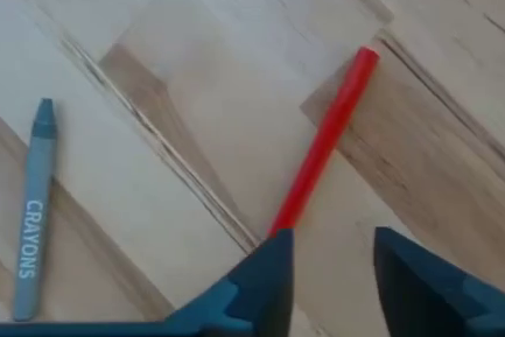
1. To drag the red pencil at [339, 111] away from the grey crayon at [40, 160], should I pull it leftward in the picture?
No.
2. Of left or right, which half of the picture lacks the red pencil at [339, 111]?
Left.
